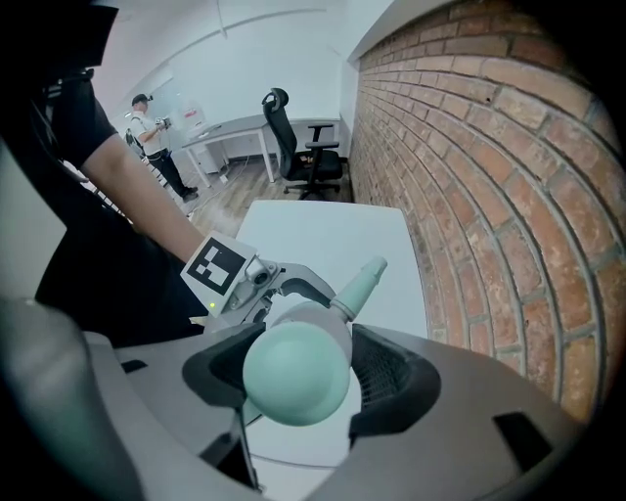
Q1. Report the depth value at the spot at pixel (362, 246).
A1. 439 mm

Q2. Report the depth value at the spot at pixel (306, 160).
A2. 1301 mm

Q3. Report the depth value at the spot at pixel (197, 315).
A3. 321 mm

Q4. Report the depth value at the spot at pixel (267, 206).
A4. 552 mm

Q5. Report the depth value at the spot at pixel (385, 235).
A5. 453 mm

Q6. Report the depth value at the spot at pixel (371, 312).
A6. 342 mm

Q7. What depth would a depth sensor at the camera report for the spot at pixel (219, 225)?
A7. 1598 mm

